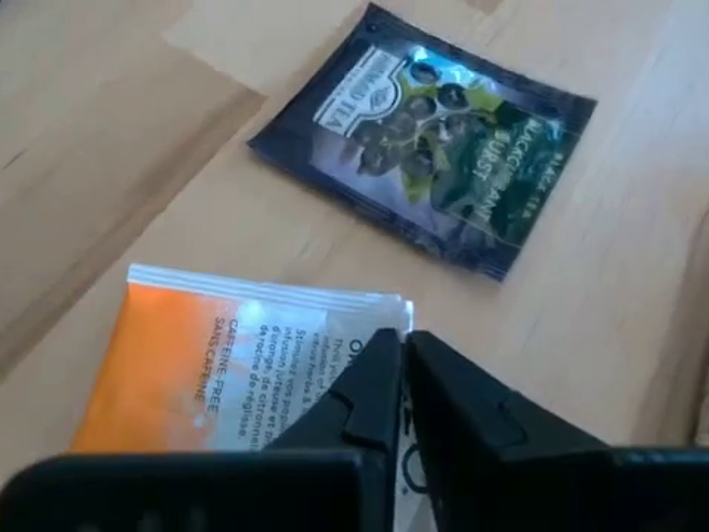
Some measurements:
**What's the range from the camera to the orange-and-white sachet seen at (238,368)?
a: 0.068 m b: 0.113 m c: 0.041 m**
b

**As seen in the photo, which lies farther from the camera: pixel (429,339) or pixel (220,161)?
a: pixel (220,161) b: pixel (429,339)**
a

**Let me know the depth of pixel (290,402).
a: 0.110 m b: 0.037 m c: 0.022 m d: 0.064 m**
a

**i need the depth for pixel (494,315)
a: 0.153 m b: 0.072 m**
a

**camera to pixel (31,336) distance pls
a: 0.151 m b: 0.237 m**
a

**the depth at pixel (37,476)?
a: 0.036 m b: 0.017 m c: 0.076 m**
a

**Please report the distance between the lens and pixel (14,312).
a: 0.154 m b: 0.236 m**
a

